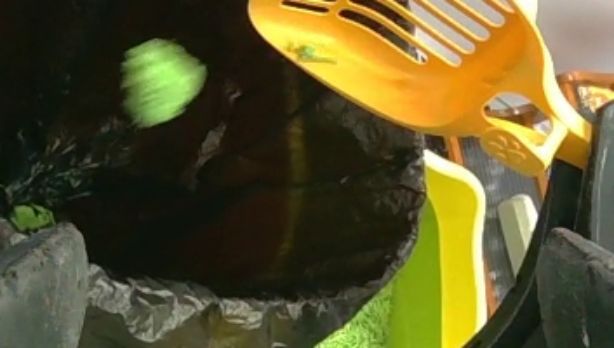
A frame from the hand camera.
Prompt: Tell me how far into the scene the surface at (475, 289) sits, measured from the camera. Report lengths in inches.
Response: It's roughly 25.8 in from the lens.

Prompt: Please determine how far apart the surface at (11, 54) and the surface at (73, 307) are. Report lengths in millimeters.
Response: Looks like 360 mm.

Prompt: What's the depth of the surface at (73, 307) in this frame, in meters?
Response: Depth: 0.145 m.

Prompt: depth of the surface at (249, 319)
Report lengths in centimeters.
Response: That's 29.9 cm.

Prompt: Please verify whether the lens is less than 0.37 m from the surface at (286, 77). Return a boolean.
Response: False

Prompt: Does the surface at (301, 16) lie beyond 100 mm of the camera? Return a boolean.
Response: True

